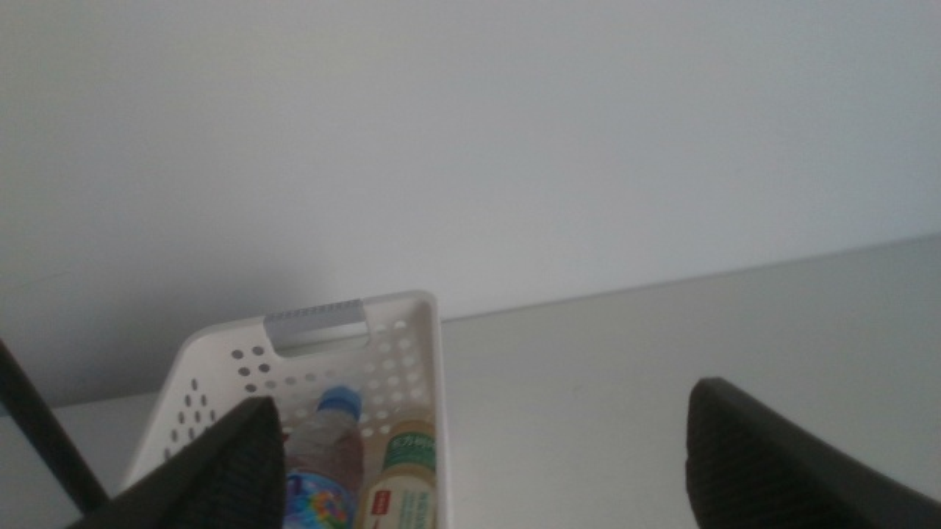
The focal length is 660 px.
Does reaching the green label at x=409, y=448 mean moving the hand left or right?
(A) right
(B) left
B
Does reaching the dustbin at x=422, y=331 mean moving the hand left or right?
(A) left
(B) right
A
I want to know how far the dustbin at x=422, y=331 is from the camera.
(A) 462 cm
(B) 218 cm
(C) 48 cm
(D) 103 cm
C
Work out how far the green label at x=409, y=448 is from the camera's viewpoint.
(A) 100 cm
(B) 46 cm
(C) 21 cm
B
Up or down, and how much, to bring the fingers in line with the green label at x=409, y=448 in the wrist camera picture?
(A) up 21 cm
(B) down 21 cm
B
